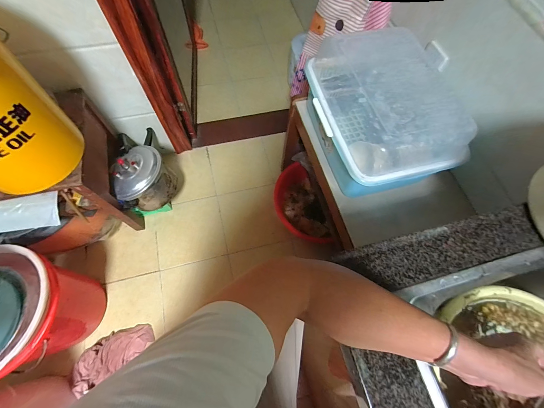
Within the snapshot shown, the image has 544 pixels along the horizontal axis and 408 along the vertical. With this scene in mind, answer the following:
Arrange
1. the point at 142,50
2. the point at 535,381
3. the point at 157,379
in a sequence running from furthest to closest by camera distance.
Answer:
the point at 142,50 → the point at 535,381 → the point at 157,379

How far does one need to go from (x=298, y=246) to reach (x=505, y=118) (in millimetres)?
822

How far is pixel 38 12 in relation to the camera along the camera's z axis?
675 mm

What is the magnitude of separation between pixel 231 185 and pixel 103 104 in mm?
613

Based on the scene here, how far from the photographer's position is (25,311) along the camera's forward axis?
0.684 m

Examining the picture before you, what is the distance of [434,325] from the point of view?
0.288 m

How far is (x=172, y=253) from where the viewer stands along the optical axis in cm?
112.9

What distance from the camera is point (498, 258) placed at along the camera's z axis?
1.251 feet

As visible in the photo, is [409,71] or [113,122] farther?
[113,122]

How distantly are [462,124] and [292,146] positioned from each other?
24.30 inches

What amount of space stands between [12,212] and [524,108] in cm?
142.1

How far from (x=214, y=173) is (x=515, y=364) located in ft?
3.940

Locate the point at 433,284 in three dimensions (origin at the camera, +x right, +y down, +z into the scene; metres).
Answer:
(0.234, 0.117, 0.361)

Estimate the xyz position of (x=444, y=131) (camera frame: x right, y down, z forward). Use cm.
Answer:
(36.9, -15.5, 53.4)

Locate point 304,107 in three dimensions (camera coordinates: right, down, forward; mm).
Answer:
(109, -321, 833)

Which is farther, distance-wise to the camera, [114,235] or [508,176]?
[114,235]

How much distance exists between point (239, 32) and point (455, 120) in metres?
1.605

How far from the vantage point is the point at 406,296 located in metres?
0.354

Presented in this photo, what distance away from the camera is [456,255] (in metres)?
0.375

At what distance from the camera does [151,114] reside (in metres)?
1.056

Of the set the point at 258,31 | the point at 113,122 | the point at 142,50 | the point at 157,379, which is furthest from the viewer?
the point at 258,31

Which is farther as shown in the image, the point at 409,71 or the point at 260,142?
the point at 260,142

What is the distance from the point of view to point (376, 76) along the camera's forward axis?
593 millimetres
